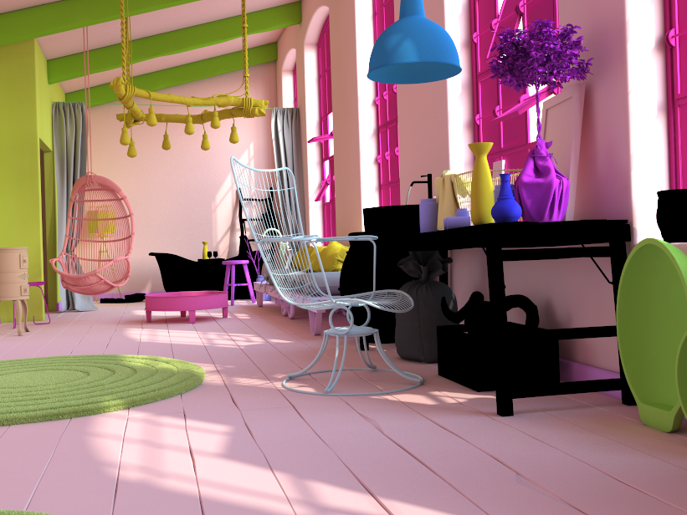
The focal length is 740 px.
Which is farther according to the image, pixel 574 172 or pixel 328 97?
pixel 328 97

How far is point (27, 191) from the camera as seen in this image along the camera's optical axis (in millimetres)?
8247

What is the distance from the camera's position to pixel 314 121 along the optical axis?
10111mm

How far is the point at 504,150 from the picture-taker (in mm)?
4962

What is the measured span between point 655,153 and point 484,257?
159 centimetres

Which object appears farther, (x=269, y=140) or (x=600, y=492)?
(x=269, y=140)

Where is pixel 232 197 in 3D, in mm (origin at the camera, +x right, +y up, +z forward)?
(-1825, 981, 12074)

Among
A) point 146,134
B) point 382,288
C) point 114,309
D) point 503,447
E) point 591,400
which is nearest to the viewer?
point 503,447

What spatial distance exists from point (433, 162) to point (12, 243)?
513 cm

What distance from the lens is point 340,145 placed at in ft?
27.3

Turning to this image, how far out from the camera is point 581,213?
147 inches

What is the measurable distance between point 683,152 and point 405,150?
3068mm

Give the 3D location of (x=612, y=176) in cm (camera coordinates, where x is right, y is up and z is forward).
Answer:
(124, 37, 348)

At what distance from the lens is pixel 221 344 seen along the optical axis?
18.9 feet

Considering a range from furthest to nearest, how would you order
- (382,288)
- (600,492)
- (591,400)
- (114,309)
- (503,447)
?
(114,309) > (382,288) > (591,400) > (503,447) > (600,492)

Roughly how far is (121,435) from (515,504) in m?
1.62

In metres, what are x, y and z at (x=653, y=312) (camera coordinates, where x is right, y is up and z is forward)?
(1.26, -0.22, 3.08)

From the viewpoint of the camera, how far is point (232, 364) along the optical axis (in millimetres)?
4765

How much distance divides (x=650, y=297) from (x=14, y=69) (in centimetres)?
750

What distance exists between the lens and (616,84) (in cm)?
343

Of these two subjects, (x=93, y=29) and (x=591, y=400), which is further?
(x=93, y=29)

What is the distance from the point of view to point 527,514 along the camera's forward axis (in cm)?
204

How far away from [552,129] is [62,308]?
23.7 feet
